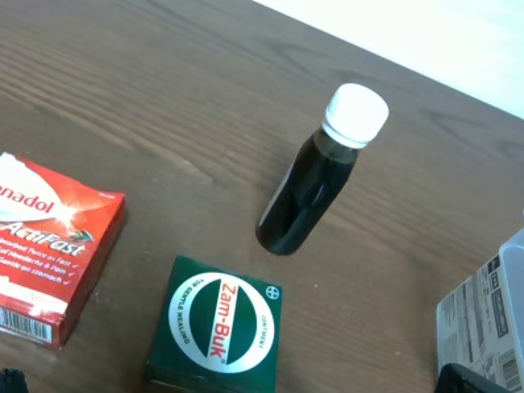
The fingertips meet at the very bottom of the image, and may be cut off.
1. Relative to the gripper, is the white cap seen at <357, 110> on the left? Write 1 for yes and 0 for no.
0
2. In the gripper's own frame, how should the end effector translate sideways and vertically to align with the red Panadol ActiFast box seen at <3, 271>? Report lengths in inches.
Left by 3.9 inches; down by 1.0 inches.
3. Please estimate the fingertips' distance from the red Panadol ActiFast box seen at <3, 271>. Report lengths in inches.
5.5 inches.
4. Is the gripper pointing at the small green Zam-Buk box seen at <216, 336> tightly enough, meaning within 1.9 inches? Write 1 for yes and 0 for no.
0
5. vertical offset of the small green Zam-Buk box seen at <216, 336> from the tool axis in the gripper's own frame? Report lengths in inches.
Down by 2.5 inches.
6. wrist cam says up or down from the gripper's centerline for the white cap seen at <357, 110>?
Up.
